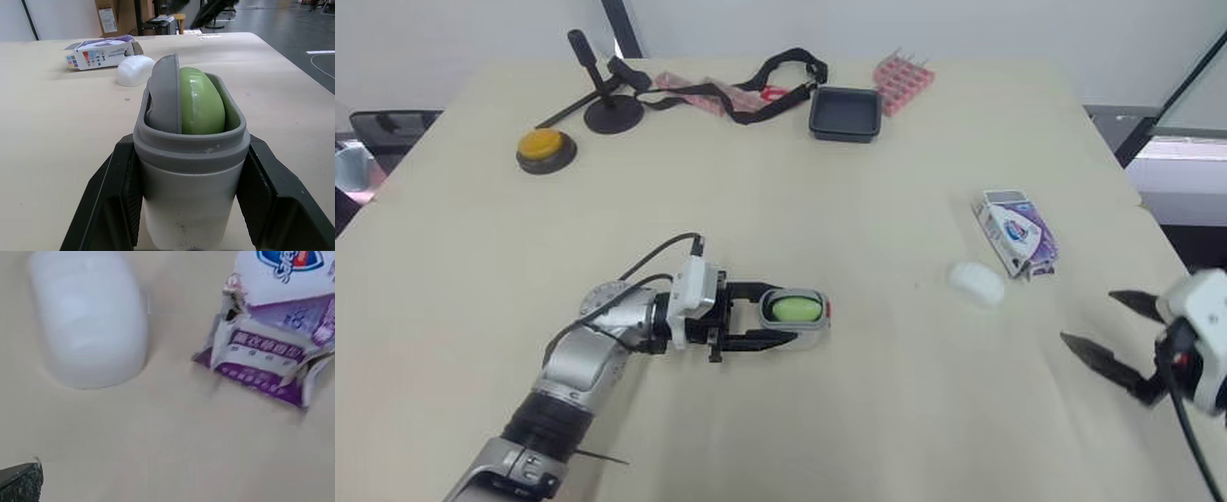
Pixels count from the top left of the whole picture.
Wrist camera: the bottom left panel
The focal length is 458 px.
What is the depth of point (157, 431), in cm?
15.6
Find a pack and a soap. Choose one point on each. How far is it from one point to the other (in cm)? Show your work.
Pack: pixel (299, 294), depth ≈ 14.3 cm
Soap: pixel (87, 310), depth ≈ 15.3 cm
Offset across the image ≈ 6.8 cm
Depth offset = 15.3 − 14.3 = 1.0 cm
Straight-line distance = √(offset across the image² + depth offset²) = √(6.8² + 1.0²) = 6.9 cm
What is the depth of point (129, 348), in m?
0.156
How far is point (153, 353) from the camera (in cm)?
17.5
